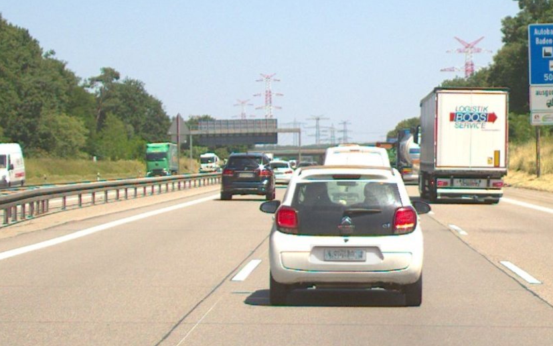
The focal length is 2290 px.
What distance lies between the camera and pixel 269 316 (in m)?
22.0

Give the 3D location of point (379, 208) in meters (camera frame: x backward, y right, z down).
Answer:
(-22.39, 1.01, 0.34)

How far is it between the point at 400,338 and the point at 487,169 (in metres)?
59.5

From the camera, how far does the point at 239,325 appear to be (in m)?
21.0

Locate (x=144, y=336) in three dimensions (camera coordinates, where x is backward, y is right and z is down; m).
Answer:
(-19.76, -1.13, 1.39)

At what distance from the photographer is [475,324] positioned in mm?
21254

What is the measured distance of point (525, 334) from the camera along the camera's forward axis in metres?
20.3

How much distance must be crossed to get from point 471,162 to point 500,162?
1004mm

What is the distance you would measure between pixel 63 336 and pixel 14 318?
1923 millimetres

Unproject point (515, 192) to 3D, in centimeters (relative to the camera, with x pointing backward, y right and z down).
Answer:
(-7890, 824, 66)

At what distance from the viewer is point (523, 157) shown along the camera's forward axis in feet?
259

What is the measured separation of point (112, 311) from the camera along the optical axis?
895 inches

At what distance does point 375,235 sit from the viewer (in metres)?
22.3

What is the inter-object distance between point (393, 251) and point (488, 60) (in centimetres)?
5708

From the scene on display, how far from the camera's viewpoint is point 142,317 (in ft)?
71.2

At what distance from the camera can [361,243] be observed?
73.0ft

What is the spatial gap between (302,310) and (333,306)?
1266mm
